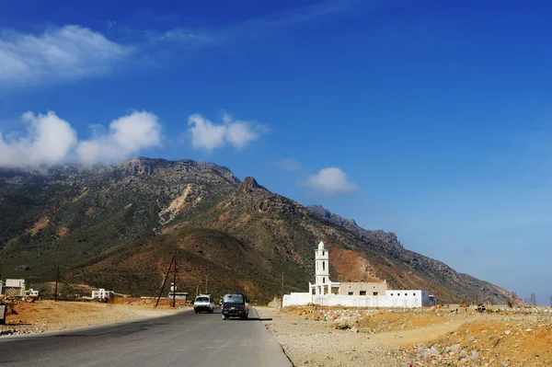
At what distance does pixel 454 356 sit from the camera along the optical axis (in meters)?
18.0

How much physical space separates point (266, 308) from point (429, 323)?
5184cm

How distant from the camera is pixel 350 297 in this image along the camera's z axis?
2579 inches

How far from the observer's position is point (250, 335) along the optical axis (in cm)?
2511

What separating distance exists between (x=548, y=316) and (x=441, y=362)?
768 inches

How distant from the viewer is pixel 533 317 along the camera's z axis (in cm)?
3097

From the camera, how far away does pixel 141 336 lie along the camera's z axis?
23547 millimetres

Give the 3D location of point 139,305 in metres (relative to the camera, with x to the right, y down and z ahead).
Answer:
(-18.74, 16.78, 69.81)

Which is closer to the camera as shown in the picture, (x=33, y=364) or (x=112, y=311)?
(x=33, y=364)

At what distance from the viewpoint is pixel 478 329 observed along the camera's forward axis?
1911 centimetres

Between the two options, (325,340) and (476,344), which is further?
(325,340)

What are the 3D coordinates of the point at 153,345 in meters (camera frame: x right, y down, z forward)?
(-4.65, 6.13, 19.27)

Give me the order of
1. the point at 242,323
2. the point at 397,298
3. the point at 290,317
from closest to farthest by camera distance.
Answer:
the point at 242,323 → the point at 290,317 → the point at 397,298

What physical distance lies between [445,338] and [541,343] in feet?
18.0

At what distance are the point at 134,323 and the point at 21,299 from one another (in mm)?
24138

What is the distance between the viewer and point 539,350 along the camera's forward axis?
14852 millimetres

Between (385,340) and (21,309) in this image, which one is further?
(21,309)

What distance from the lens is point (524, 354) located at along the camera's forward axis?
1506 centimetres

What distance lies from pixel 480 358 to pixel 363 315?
3016cm

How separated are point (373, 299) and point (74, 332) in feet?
147

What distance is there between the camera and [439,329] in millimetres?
24703

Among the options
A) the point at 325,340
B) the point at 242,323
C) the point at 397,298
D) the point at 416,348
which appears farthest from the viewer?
the point at 397,298

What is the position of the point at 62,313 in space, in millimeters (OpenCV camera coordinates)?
(-17491, 10608, 41625)
